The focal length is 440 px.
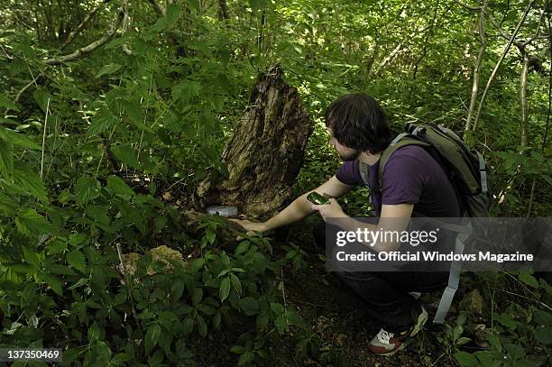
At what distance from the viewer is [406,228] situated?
266 cm

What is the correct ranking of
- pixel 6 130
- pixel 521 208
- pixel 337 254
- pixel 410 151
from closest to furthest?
pixel 6 130
pixel 410 151
pixel 337 254
pixel 521 208

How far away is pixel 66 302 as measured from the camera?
2.40 meters

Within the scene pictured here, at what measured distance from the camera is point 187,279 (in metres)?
2.22

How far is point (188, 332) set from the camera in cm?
216

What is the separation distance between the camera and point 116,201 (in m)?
2.23

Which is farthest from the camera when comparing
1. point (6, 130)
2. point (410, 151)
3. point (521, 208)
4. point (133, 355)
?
point (521, 208)

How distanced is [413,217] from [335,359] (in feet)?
3.26

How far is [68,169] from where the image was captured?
294 centimetres

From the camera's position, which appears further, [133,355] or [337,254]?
[337,254]

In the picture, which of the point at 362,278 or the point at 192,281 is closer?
the point at 192,281

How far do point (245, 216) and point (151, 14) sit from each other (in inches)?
164

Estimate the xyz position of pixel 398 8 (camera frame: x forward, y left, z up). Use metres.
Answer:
(6.44, -1.78, 2.55)

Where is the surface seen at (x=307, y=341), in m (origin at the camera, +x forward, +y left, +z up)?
(2.51, -0.18, -0.90)

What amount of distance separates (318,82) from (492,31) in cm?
362

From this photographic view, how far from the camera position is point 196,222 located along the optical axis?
9.70 feet

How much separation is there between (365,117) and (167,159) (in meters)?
1.81

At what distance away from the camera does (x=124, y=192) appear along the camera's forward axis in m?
2.05

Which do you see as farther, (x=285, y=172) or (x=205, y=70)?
(x=285, y=172)

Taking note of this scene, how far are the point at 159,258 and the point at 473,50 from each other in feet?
18.9

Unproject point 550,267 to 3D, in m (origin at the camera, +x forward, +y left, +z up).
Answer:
(3.62, -2.26, -0.69)

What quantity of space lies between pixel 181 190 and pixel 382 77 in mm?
4038

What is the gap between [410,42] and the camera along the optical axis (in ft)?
21.6
